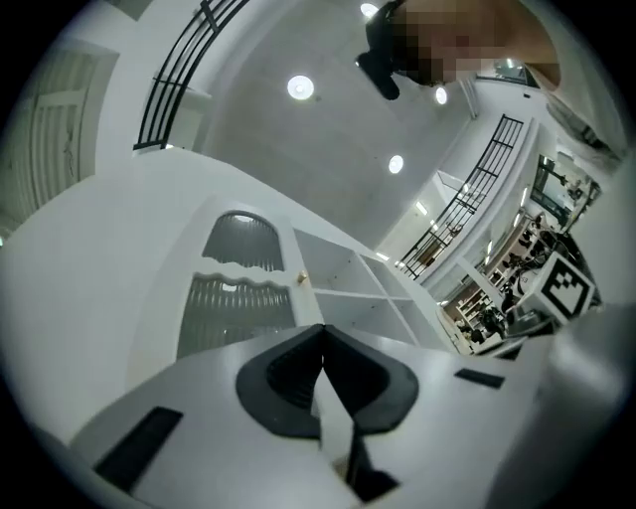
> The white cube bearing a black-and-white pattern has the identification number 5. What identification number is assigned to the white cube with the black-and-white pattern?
Number 5
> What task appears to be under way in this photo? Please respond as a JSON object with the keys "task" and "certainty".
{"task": "operating a gripper near a white cabinet, possibly to open or close its door", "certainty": "low"}
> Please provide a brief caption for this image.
Gripper facing a white cabinet indoors
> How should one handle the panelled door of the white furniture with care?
Hold it by its small knob and move it slowly, without pressing on the ribbed panels.
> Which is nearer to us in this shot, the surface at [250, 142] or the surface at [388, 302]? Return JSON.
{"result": "surface at [388, 302]"}
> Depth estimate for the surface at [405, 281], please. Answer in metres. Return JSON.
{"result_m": 1.98}
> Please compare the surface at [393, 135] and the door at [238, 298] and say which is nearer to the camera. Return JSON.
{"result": "door at [238, 298]"}
